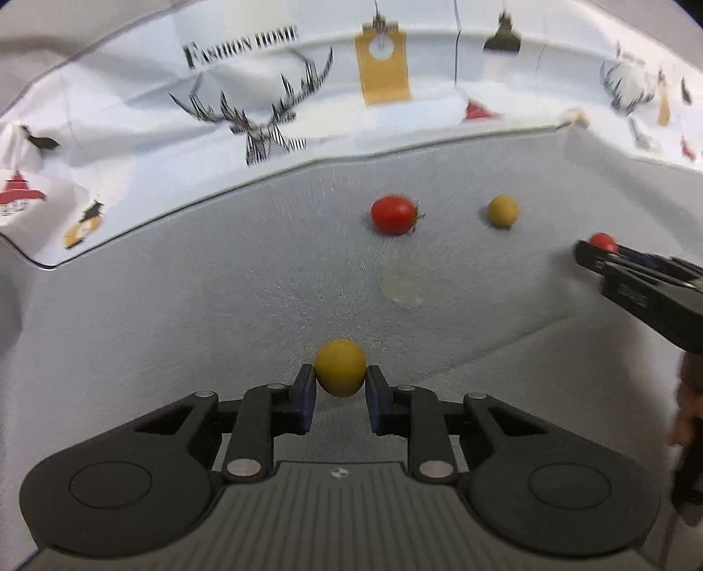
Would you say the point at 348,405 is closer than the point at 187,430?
No

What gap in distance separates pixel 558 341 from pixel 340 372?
15.5 cm

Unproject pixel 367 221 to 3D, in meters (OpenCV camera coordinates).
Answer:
(0.020, -0.057, 0.250)

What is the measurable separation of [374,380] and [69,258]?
0.341 meters

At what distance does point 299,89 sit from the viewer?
31.8 centimetres

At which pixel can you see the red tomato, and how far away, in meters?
(602, 240), 0.188 meters

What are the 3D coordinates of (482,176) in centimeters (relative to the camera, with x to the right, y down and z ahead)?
(12.9, -10.9, 26.9)

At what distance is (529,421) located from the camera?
75 mm

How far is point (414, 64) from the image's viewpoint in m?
0.315

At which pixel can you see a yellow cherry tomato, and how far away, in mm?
[341, 366], 138 mm

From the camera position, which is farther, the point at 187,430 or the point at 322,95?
the point at 322,95

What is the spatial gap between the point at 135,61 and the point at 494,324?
0.426 metres

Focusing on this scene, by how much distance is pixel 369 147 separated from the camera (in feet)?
0.961

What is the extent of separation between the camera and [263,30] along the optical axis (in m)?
0.256

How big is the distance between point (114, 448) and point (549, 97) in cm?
55.3

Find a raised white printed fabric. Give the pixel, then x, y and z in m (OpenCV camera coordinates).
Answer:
(264, 110), at (-0.090, -0.212, 0.327)

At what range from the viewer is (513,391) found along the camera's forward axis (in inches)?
6.82

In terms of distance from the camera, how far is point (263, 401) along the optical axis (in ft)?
0.300

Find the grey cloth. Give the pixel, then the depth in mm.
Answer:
[220,307], 218 mm

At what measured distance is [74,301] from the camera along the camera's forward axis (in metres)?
0.227
